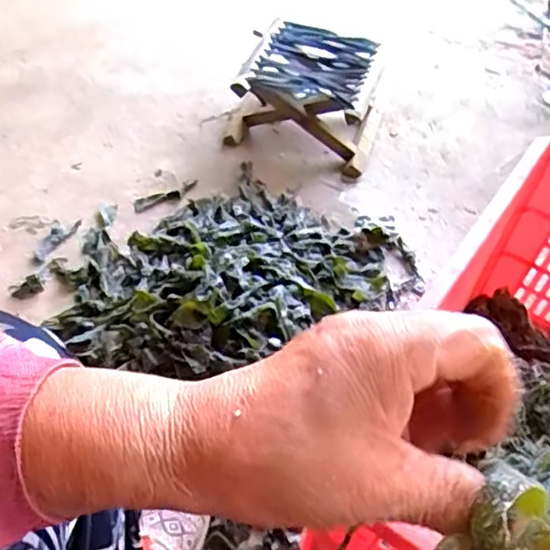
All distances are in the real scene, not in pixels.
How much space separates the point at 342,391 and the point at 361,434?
14mm

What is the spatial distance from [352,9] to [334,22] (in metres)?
0.101

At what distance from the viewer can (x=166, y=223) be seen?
917mm

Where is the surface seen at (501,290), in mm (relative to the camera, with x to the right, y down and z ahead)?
(314, 21, 827)

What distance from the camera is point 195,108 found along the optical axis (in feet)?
3.947

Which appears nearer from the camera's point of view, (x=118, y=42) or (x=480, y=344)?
(x=480, y=344)

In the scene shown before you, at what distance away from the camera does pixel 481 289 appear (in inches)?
34.30

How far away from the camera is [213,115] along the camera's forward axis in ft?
3.907

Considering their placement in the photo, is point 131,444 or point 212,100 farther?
point 212,100

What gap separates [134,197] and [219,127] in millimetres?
249

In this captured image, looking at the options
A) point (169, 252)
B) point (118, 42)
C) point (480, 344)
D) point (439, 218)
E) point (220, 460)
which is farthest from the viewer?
point (118, 42)

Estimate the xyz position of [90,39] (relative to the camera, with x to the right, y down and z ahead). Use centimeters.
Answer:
(-41.2, -52.8, 132.5)

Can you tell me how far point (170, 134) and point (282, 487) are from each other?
3.213 ft

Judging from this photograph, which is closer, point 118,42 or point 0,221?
point 0,221

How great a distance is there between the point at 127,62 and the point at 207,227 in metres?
0.556

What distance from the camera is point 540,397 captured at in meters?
0.583

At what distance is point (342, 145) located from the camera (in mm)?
1056

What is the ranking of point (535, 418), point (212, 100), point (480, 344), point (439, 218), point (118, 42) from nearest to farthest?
point (480, 344) → point (535, 418) → point (439, 218) → point (212, 100) → point (118, 42)

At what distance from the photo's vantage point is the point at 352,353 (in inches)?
7.28

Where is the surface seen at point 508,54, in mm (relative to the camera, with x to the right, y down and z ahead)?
(561, -531, 1427)

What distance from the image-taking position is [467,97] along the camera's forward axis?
1.277 metres

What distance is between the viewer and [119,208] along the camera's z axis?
0.953 m

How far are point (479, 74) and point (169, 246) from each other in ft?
2.904
